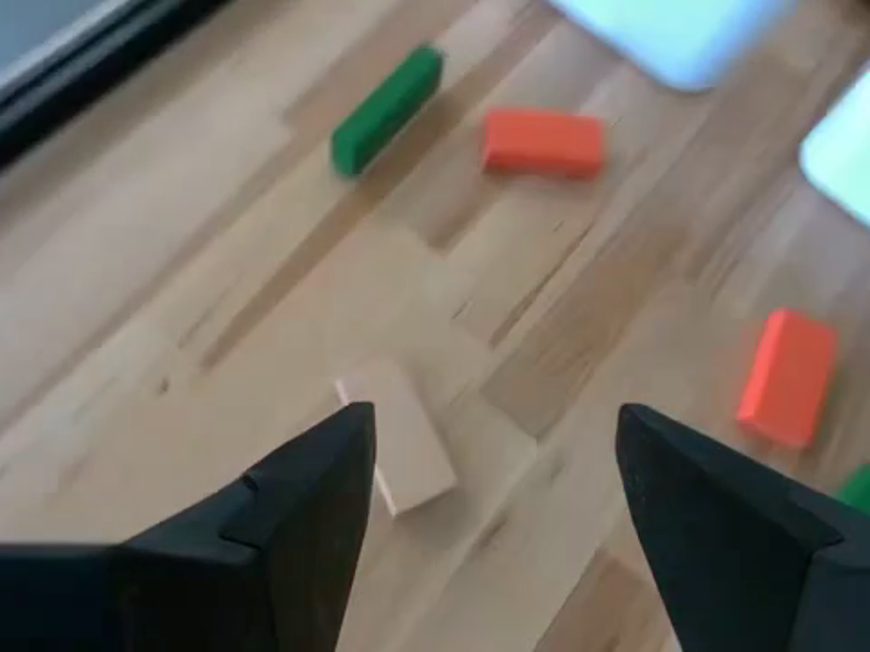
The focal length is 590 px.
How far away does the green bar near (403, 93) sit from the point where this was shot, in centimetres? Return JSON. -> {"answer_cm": 28.9}
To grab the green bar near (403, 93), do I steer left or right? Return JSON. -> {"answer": "left"}
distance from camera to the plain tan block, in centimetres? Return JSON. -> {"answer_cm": 25.5}
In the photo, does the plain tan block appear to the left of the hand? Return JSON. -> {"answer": true}
